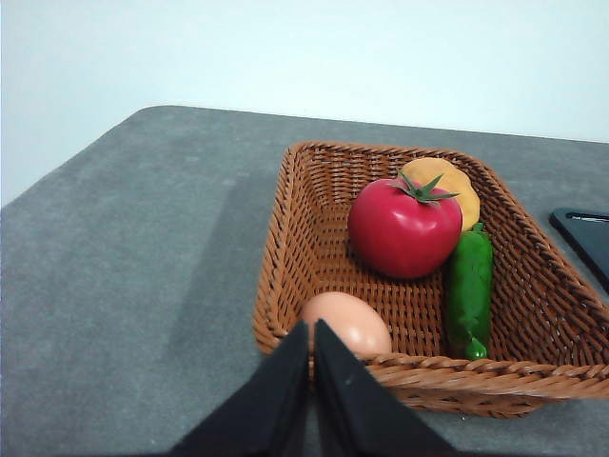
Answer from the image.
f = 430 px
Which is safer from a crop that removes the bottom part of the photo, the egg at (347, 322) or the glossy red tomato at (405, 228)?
the glossy red tomato
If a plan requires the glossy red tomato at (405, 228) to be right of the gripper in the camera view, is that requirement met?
yes
